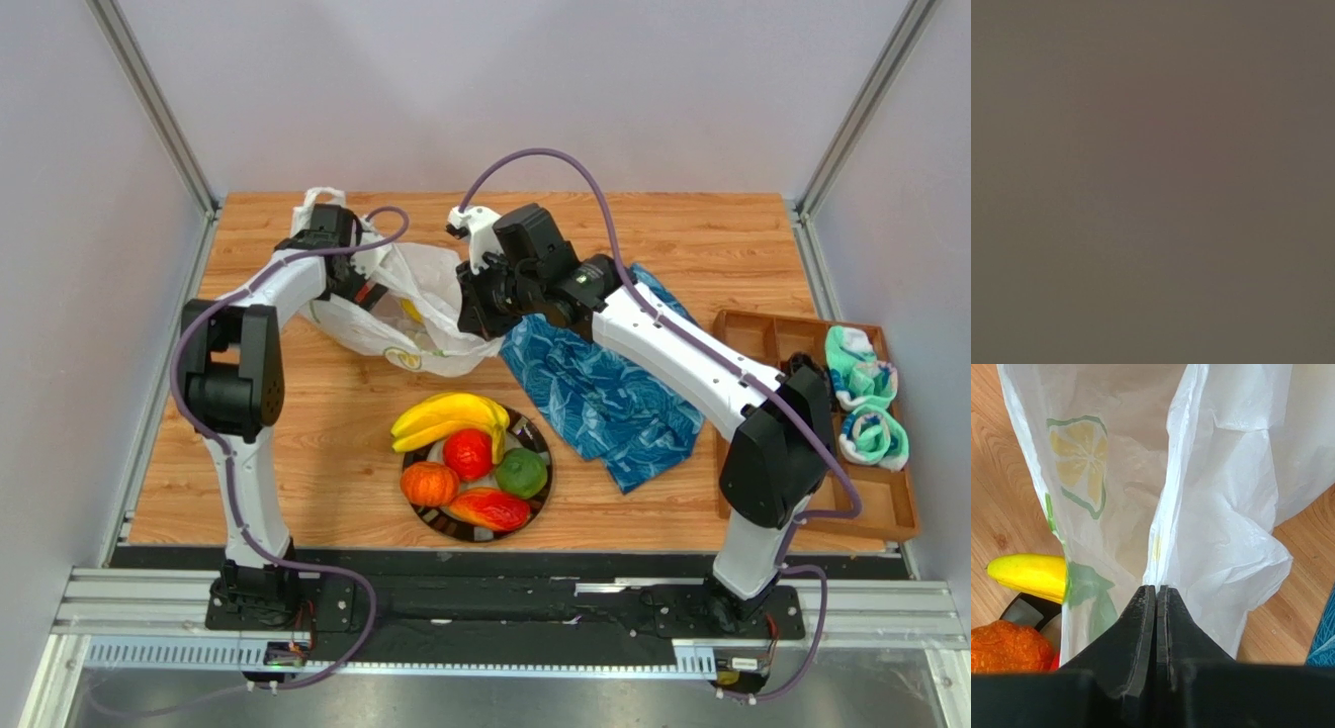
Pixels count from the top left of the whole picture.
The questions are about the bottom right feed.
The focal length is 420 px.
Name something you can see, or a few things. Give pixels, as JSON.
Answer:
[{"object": "plastic bag", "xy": [1234, 460]}]

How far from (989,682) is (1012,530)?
372mm

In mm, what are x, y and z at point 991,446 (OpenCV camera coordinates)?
(-149, -92, 392)

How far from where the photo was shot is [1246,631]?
0.33m

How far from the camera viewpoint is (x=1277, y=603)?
0.32 metres

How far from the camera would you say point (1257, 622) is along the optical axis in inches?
12.94

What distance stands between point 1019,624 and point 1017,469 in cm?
13.8

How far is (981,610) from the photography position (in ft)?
1.30

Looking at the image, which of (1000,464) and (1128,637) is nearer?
(1128,637)

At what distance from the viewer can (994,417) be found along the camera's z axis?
0.39 m

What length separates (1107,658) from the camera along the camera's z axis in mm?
84

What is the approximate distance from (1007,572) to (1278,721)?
0.899 ft

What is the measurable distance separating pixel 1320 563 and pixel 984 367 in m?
0.34

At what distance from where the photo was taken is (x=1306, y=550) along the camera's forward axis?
0.32m

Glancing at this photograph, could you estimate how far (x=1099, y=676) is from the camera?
75 millimetres

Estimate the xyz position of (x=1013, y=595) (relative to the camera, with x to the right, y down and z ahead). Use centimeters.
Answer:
(-12.8, 4.5, 38.8)

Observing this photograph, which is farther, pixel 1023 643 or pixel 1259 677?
pixel 1023 643

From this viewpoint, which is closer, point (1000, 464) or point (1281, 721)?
point (1281, 721)
